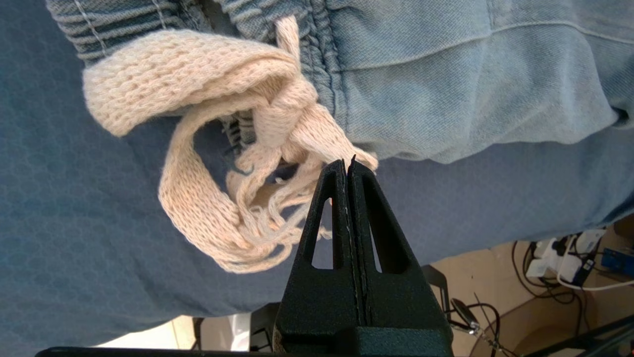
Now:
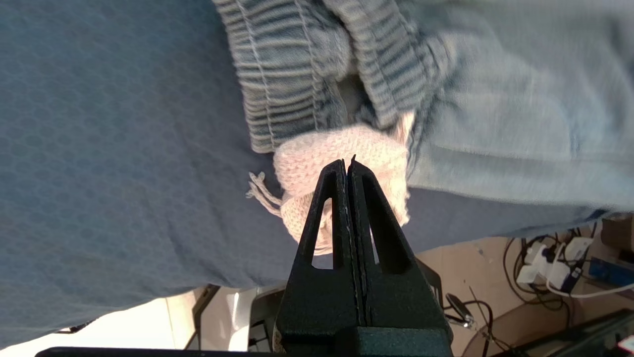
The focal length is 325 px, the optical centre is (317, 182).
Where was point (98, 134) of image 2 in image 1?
[47, 172]
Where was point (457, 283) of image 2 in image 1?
[465, 280]
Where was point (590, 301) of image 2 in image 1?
[603, 293]
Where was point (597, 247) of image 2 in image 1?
[609, 238]
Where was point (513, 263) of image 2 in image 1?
[522, 257]
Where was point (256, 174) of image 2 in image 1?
hidden
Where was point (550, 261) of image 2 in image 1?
[560, 254]
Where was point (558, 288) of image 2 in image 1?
[570, 281]
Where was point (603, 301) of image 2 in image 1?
[617, 294]
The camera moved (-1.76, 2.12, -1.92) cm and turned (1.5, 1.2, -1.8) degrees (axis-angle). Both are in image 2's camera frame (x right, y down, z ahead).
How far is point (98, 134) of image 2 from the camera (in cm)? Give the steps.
Match in image 1: (47, 172)
Lens distortion: small
With the camera's turn undone = (47, 172) rotated by (-1.5, -1.2, 1.8) degrees = (36, 172)
Shift in x = 36 - 98 = -62 px
Pixels from centre = 36 - 317 = -281 px
Depth = (focal length × move right - pixels from centre × move ahead) / shift = (325 × (-1.76) - (-281) × (-1.92)) / (-62) = (-572 - 539.52) / (-62) = -1111.52 / (-62) = 17.9 cm
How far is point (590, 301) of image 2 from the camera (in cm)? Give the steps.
Match in image 1: (603, 293)
Lens distortion: small
With the camera's turn undone = (603, 293) rotated by (-1.5, -1.2, 1.8) degrees = (590, 309)
Shift in y = 309 - 301 = 8 px, too small to triangulate
Estimated depth ≈ 112.6 cm
